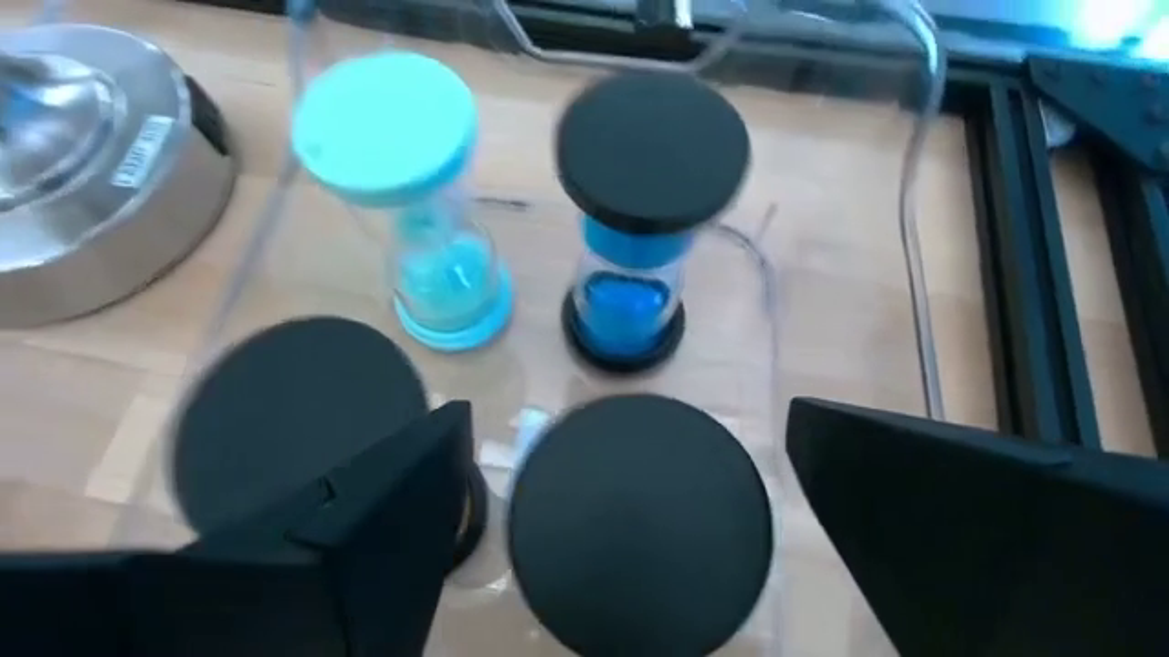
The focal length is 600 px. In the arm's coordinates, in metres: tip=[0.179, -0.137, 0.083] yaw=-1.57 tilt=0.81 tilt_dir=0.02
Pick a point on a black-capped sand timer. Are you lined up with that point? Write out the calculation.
Black-capped sand timer: at (638, 502)
Spot straight below the gripper: (639, 429)
Error right in the image ~ 0.000 m
Error up in the image ~ -0.014 m
Image right, in the arm's axes = (cos(yaw), sin(yaw)) = (cos(-1.57), sin(-1.57)) = (0.001, -1.000)
Image up, in the arm's axes = (-sin(yaw), cos(yaw)) = (1.000, 0.001)
Move = error right * image right + error up * image up = 0.000 * (0.001, -1.000) + (-0.014) * (1.000, 0.001) = (-0.014, 0.000) m
Target = tip + move = (0.179, -0.137) + (-0.014, 0.000) = (0.165, -0.137) m
Distance to move = sqrt((-0.014)**2 + 0.000**2) = 0.014 m
Lined up (within 0.02 m)? 0.014 < 0.02, so yes
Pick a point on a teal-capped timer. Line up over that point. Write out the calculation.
Teal-capped timer: at (391, 126)
Spot straight below the gripper: (639, 429)
Error right in the image ~ -0.056 m
Error up in the image ~ 0.073 m
Image right, in the arm's axes = (cos(yaw), sin(yaw)) = (cos(-1.57), sin(-1.57)) = (0.001, -1.000)
Image up, in the arm's axes = (-sin(yaw), cos(yaw)) = (1.000, 0.001)
Move = error right * image right + error up * image up = -0.056 * (0.001, -1.000) + 0.073 * (1.000, 0.001) = (0.073, 0.056) m
Target = tip + move = (0.179, -0.137) + (0.073, 0.056) = (0.252, -0.081) m
Distance to move = sqrt(0.073**2 + 0.056**2) = 0.092 m
Lined up to begin with (within 0.02 m)? 0.092 >= 0.02, so no
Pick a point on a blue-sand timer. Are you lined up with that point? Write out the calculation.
Blue-sand timer: at (651, 156)
Spot straight below the gripper: (639, 429)
Error right in the image ~ 0.005 m
Error up in the image ~ 0.063 m
Image right, in the arm's axes = (cos(yaw), sin(yaw)) = (cos(-1.57), sin(-1.57)) = (0.001, -1.000)
Image up, in the arm's axes = (-sin(yaw), cos(yaw)) = (1.000, 0.001)
Move = error right * image right + error up * image up = 0.005 * (0.001, -1.000) + 0.063 * (1.000, 0.001) = (0.063, -0.005) m
Target = tip + move = (0.179, -0.137) + (0.063, -0.005) = (0.242, -0.142) m
Distance to move = sqrt(0.063**2 + (-0.005)**2) = 0.063 m
Lined up (within 0.02 m)? 0.063 >= 0.02, so no
